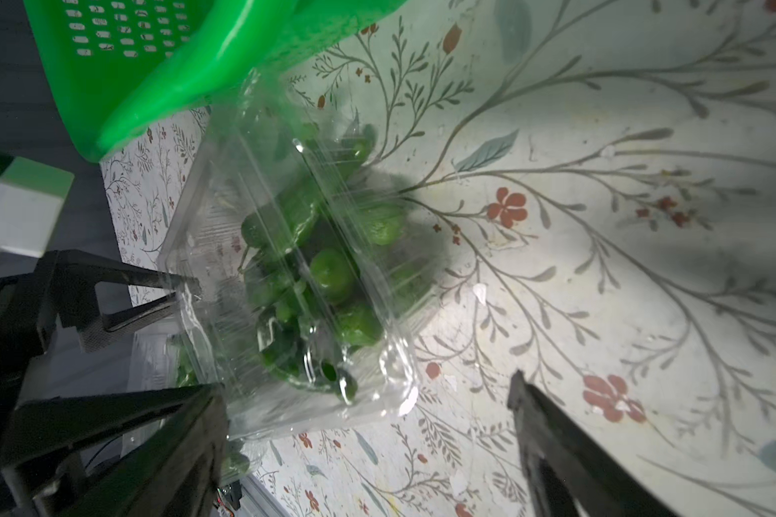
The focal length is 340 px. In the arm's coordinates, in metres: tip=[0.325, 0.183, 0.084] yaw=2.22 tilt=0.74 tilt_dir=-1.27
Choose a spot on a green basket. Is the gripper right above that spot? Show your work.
Green basket: pixel (161, 5)
Where the gripper would land: (485, 301)
Offset right in the picture: about -0.233 m
Offset up in the picture: about 0.150 m
Picture right, in the arm's axes = (cos(yaw), sin(yaw)) = (cos(2.22), sin(2.22)) = (-0.605, 0.797)
Picture up, in the arm's axes = (-sin(yaw), cos(yaw)) = (-0.797, -0.605)
Move = offset right * picture right + offset up * picture up = -0.233 * (-0.605, 0.797) + 0.150 * (-0.797, -0.605) = (0.021, -0.276) m
New position = tip + move = (0.325, 0.183) + (0.021, -0.276) = (0.346, -0.093) m
Distance to move = sqrt(0.021^2 + (-0.276)^2) = 0.277 m
Lined up (within 0.02 m)? 0.277 >= 0.02, so no
